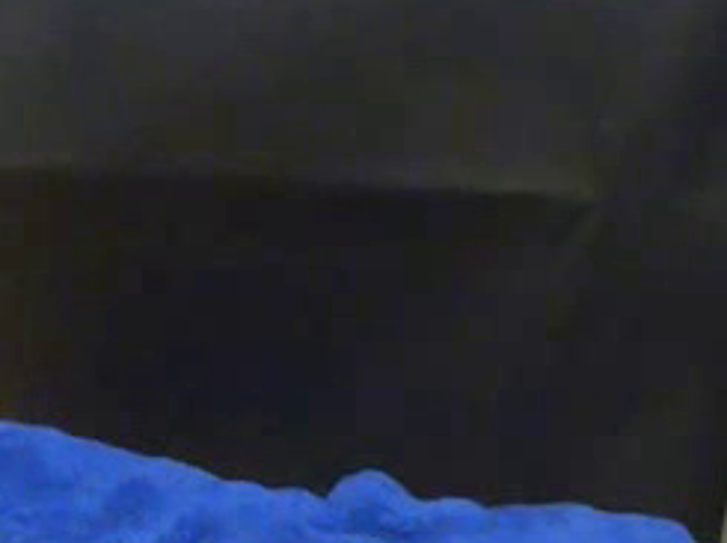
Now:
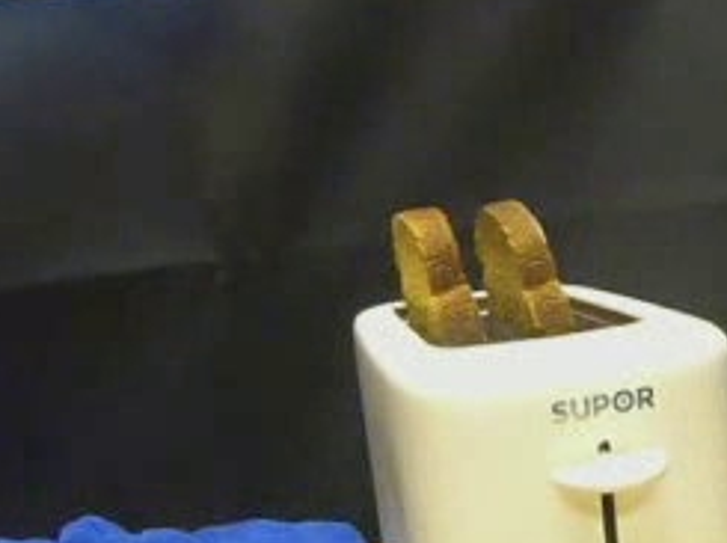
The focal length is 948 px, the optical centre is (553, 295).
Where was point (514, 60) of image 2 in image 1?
out of view
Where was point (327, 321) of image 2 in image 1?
[710, 291]
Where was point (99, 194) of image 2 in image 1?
[477, 99]
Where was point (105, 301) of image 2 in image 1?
[455, 222]
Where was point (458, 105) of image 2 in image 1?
out of view
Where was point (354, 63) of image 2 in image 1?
out of view
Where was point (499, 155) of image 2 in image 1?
out of view
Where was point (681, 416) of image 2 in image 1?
out of view
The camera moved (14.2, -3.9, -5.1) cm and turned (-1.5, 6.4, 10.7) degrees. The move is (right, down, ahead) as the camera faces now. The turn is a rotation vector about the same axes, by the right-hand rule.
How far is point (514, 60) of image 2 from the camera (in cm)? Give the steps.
In image 1: out of view, so can't triangulate
Depth ≈ 52.4 cm
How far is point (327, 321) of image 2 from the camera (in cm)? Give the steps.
In image 1: (710, 291)
Lens distortion: small
Corrected for the turn = (710, 291) rotated by (1.5, -6.4, -10.7) degrees = (598, 248)
Shift in x = 598 - 327 = 271 px
Pixels from centre = 598 - 553 = 45 px
Depth = (focal length × move right - pixels from centre × move ahead) / shift = (948 × 14.2 - 45 × (-5.1)) / 271 = (13461.6 - (-229.5)) / 271 = 13691.1 / 271 = 50.5 cm
